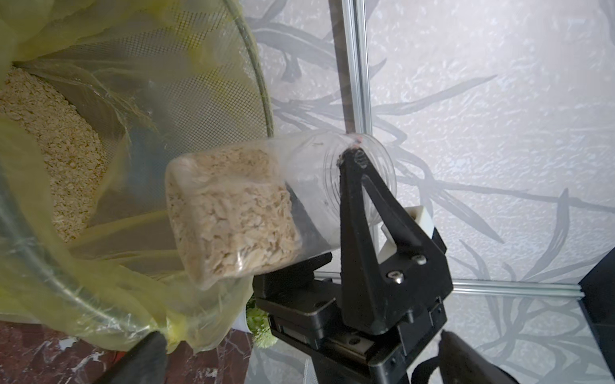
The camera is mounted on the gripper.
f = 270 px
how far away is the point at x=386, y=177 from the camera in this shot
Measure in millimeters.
170
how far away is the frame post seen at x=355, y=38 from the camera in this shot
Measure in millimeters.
385
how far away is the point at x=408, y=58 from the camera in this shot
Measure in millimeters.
427
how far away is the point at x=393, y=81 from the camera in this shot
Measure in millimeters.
457
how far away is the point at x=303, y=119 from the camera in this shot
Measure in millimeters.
541
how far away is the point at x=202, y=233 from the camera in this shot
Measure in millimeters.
102
